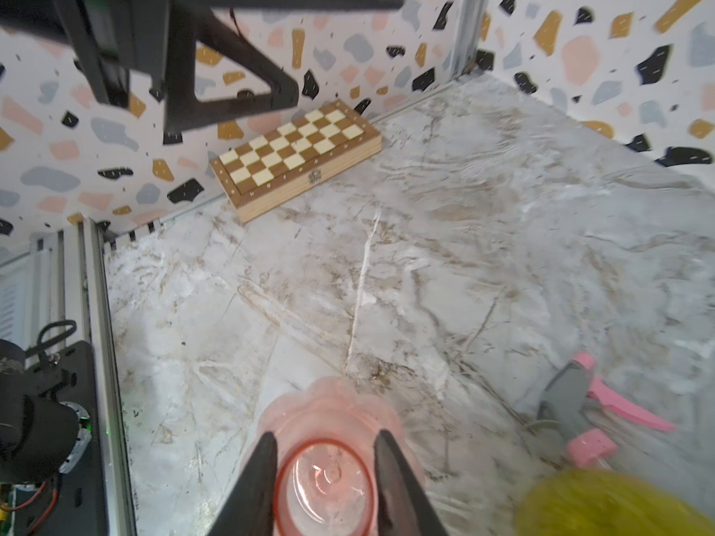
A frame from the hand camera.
> The pink-trigger nozzle at (583, 403) is how far from the camera?
[A] 28.2 cm [B] 16.3 cm
A
> Pixel (418, 33) is how far from the camera?
[A] 33.9 cm [B] 57.4 cm [C] 20.0 cm
B
> Pixel (336, 155) is how far from the camera?
[A] 31.4 cm [B] 46.0 cm [C] 67.4 cm [D] 21.4 cm
B
> Pixel (597, 305) is how far from the camera?
[A] 34.8 cm [B] 57.0 cm
A
> Pixel (481, 214) is how far from the camera?
[A] 42.1 cm [B] 28.6 cm
A
> Pixel (642, 109) is how far from the camera?
[A] 23.6 cm [B] 47.0 cm [C] 185.5 cm [D] 93.4 cm
B
> Estimate depth: pixel (647, 236).
[A] 39.3 cm [B] 20.1 cm [C] 28.1 cm
A
